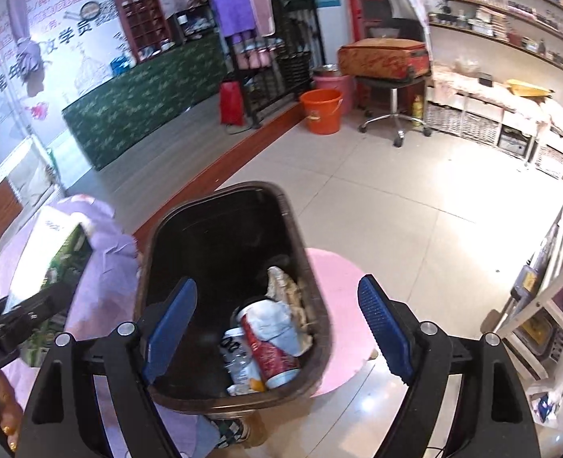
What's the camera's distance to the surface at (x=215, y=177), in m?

The camera is 1.409 metres from the surface at (x=215, y=177).

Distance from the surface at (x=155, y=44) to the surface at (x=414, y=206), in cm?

About 297.9 centimetres.

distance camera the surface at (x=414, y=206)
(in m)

Approximately 1.025 metres.

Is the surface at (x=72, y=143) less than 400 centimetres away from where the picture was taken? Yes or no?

yes

